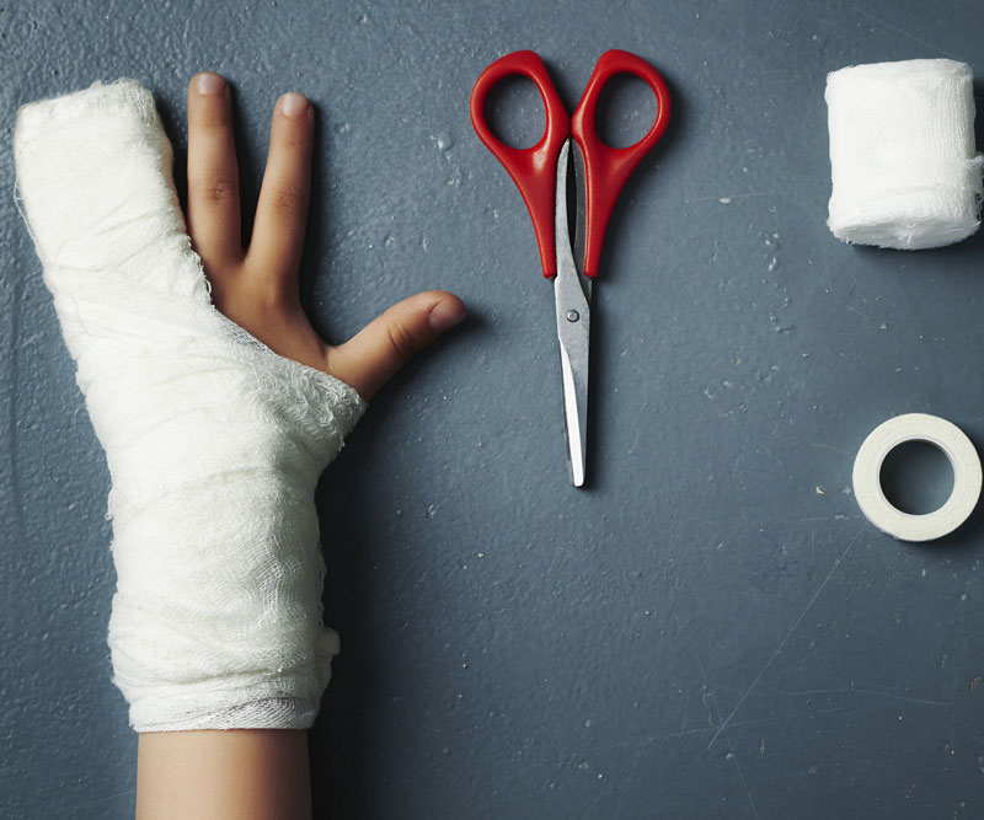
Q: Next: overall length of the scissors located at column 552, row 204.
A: 13.5 cm
